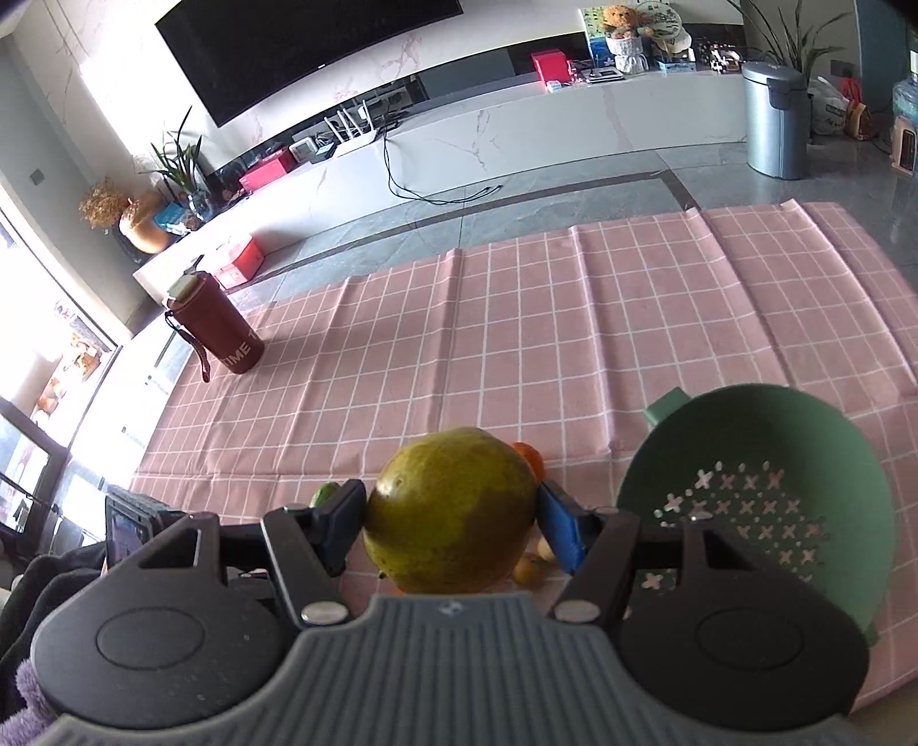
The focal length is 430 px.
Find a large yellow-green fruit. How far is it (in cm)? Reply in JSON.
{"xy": [451, 508], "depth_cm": 11.9}
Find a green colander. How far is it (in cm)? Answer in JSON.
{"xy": [763, 459], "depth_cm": 25.9}
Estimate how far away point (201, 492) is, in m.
0.472
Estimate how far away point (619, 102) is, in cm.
123.6
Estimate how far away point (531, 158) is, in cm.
147.2
